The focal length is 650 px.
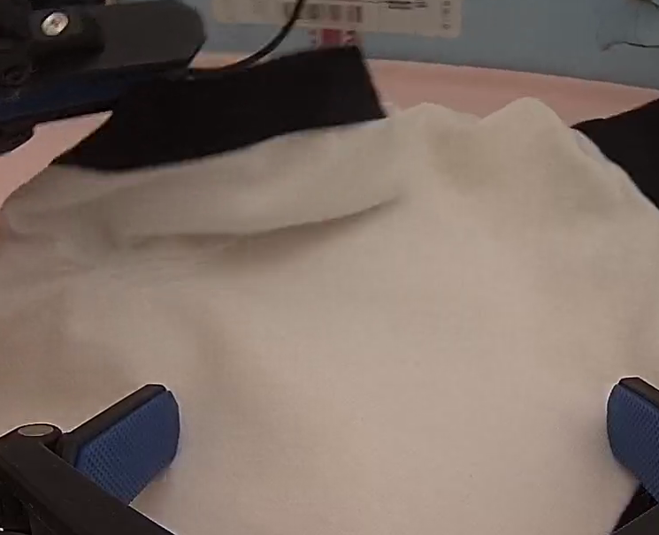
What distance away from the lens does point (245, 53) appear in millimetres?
334

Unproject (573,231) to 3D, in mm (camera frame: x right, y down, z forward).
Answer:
(69, -10, 178)

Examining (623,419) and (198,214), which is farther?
(198,214)

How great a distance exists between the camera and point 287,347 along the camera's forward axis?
169 millimetres

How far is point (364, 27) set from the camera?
0.997ft

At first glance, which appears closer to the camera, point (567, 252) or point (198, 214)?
point (567, 252)

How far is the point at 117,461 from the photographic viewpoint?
107mm

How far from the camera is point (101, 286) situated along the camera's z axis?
7.30 inches

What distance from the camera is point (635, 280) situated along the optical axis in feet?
0.526

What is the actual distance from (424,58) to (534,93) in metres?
0.058

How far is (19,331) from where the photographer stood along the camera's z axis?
0.177m

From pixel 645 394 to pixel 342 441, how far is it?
0.068 m

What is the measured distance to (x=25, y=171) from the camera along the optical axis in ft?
0.888

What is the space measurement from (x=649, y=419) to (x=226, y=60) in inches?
11.49

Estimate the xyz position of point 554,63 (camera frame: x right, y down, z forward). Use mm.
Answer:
(103, -94, 282)

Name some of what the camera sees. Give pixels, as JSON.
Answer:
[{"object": "white garment", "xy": [358, 327]}]
